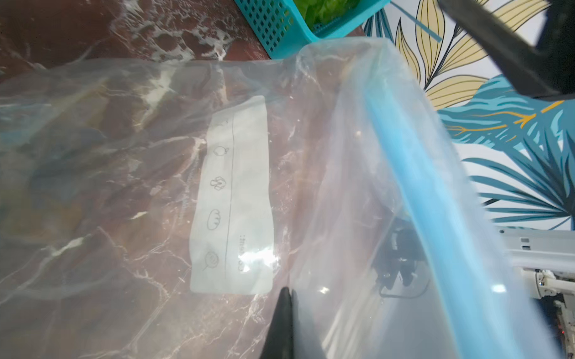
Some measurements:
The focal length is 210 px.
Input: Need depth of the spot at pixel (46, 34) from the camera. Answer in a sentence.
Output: The estimated depth of the spot at pixel (46, 34) from the camera is 19.9 centimetres.
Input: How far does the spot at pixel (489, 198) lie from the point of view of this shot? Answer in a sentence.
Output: Relative to the camera, the spot at pixel (489, 198) sits at a depth of 59.7 centimetres.
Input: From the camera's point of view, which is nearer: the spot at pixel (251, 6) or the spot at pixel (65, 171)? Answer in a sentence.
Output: Measured from the camera, the closer of the spot at pixel (251, 6) and the spot at pixel (65, 171) is the spot at pixel (65, 171).
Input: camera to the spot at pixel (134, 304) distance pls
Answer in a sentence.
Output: The estimated depth of the spot at pixel (134, 304) from the camera is 21.0 centimetres.
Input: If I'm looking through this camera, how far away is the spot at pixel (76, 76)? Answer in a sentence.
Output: In camera coordinates, the spot at pixel (76, 76) has a depth of 20.7 centimetres.
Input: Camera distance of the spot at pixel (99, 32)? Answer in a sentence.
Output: The distance between the camera and the spot at pixel (99, 32) comes out to 22.3 centimetres.
